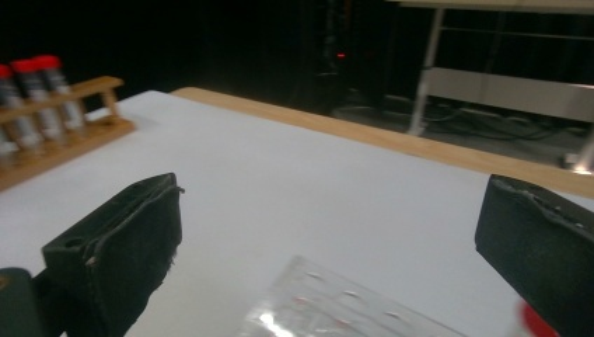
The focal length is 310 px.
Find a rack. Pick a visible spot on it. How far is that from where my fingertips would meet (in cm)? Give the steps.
Where the fingertips would meet: at (320, 185), depth: about 11.2 cm
Rack: at (109, 127), depth: about 47.9 cm
Forward = object depth - fingertip depth = 47.9 - 11.2 = 36.7 cm
Right of the fingertips: about -30.4 cm
Down from the fingertips: about -7.1 cm
Straight-line distance = sqrt(forward^2 + right^2 + down^2) = sqrt(36.7^2 + (-30.4)^2 + (-7.1)^2) = 48.2 cm
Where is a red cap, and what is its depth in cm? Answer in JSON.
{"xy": [48, 61], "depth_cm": 37.7}
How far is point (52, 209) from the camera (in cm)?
33.7
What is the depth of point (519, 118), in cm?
184.0
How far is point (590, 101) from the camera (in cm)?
127.6
